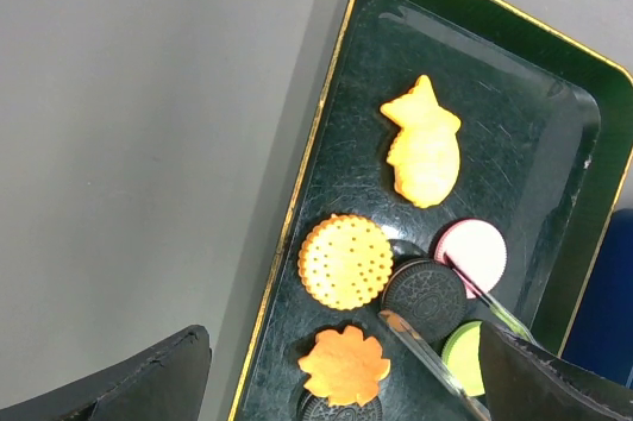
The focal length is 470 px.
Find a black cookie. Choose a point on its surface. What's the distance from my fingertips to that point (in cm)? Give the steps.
Where the fingertips would meet: at (342, 335), depth ≈ 14.9 cm
Black cookie: at (424, 291), depth ≈ 24.4 cm
Ahead = object depth - fingertip depth = 24.4 - 14.9 = 9.5 cm
Right of the fingertips ≈ 4.4 cm
Down from the fingertips ≈ -1.1 cm
Straight-line distance = √(ahead² + right² + down²) = √(9.5² + 4.4² + (-1.1)²) = 10.5 cm
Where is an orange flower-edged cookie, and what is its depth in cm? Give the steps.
Location: (345, 364)
Edge pixels: (314, 346), (379, 388)
Apparent span = √((379 - 314)² + (388 - 346)²) = 77 px
Physical span ≈ 3.9 cm
Depth = focal length × physical span / apparent span = 470 × 3.9 / 77 = 23.8 cm
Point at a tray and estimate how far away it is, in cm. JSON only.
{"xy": [549, 111], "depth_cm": 26.5}
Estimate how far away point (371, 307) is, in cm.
25.5
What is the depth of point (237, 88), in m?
0.22
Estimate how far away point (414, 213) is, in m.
0.25
